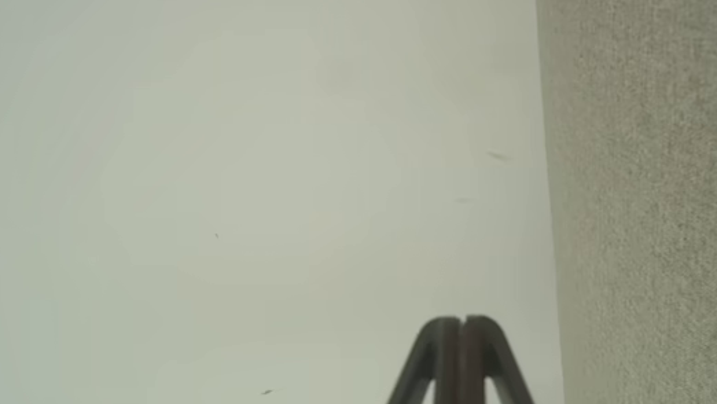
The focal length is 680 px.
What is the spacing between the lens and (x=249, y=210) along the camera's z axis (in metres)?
0.56

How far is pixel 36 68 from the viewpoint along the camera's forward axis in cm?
52.5

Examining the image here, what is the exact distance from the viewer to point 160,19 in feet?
1.65

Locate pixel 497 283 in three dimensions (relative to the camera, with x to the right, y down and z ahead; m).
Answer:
(0.121, 0.072, 0.578)

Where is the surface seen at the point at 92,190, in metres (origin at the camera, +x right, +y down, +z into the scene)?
(-0.197, -0.007, 0.554)

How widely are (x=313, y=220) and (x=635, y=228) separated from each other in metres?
0.34

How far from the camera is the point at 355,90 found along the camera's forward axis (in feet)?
1.70

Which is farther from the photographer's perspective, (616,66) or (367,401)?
(367,401)

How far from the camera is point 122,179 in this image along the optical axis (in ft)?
1.80

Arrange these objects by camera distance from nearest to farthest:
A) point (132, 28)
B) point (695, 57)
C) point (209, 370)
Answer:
point (695, 57) < point (132, 28) < point (209, 370)

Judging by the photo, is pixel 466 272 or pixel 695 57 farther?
pixel 466 272

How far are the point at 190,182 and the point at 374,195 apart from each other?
139 millimetres

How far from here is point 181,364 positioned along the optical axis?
611 mm

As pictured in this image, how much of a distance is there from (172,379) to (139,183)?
0.599ft

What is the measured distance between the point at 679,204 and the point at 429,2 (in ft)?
1.08

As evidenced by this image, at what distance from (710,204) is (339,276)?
418 mm

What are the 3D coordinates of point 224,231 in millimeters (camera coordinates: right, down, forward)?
(-104, 25, 563)

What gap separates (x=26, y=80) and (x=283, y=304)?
0.25 m

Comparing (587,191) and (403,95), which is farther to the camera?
(403,95)

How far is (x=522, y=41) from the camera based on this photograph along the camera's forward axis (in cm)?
50.3

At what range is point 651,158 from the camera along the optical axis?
219 mm

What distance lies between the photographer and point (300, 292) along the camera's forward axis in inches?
22.94

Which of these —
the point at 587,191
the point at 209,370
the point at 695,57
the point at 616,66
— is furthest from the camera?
the point at 209,370
